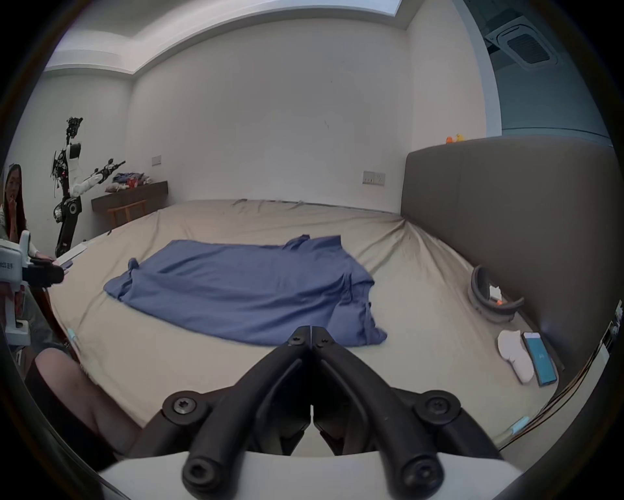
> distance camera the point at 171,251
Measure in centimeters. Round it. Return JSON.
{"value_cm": 53}
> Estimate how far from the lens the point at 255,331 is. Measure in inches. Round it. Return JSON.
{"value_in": 11}
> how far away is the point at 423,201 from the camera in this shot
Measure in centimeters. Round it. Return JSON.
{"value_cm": 96}
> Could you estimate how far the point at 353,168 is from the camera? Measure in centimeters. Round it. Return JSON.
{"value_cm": 130}
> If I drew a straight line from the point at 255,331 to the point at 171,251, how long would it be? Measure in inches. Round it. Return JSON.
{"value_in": 20}
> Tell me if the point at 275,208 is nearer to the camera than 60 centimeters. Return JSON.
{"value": false}
